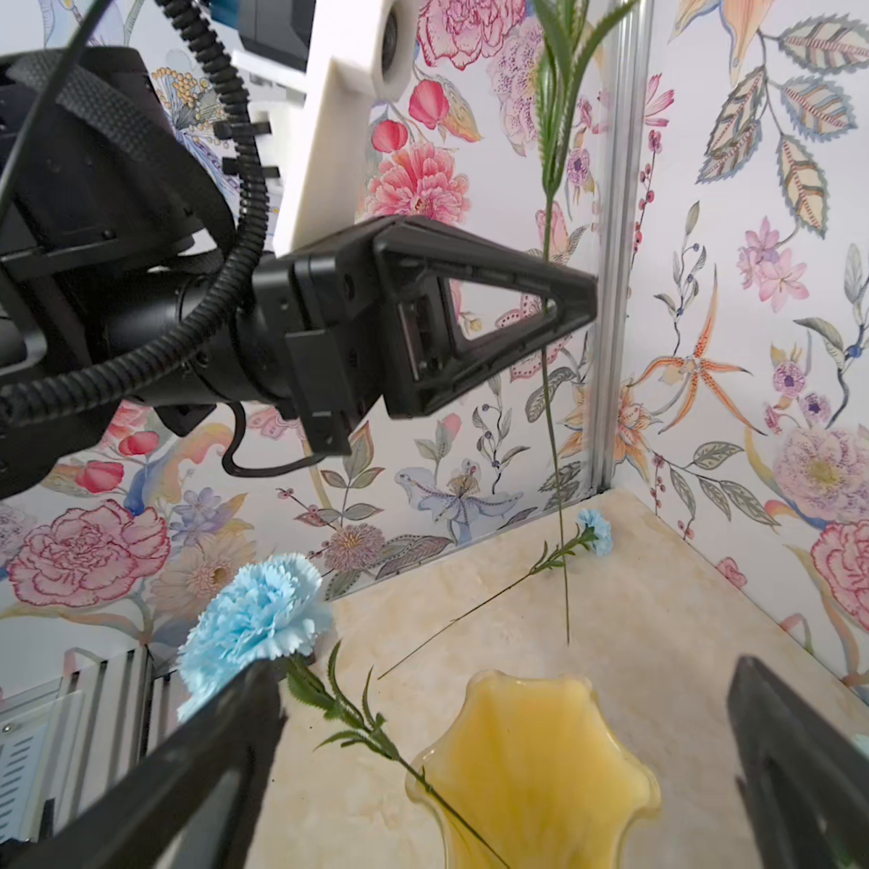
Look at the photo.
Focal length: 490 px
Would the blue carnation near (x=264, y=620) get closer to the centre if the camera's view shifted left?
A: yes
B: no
A: yes

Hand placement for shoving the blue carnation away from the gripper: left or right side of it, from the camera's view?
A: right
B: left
A: right

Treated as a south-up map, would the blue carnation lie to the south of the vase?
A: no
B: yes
B: yes

